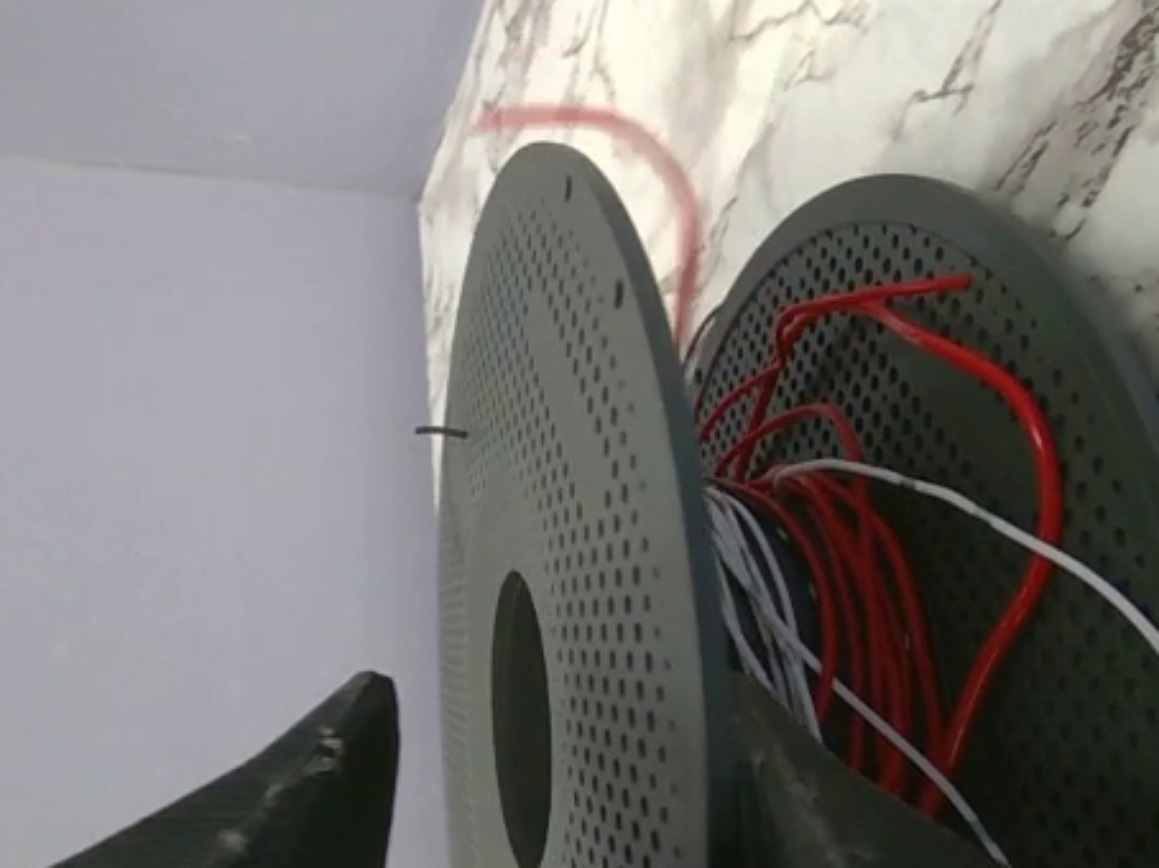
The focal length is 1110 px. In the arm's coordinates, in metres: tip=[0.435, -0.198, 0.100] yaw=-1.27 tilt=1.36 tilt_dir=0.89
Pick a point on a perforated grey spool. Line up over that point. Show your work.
Perforated grey spool: pixel (580, 593)
Spot straight below the gripper: (610, 692)
Offset right in the picture ≈ -0.011 m
Offset up in the picture ≈ 0.014 m
Picture right, in the arm's axes = (cos(yaw), sin(yaw)) = (cos(-1.27), sin(-1.27)) = (0.296, -0.955)
Picture up, in the arm's axes = (-sin(yaw), cos(yaw)) = (0.955, 0.296)
Move = offset right × picture right + offset up × picture up = -0.011 × (0.296, -0.955) + 0.014 × (0.955, 0.296) = (0.010, 0.015) m
Target = tip + move = (0.435, -0.198) + (0.010, 0.015) = (0.445, -0.183) m
Length of the move = √(0.010² + 0.015²) = 0.018 m
Lined up already (within 0.02 m)? 0.018 < 0.02, so yes
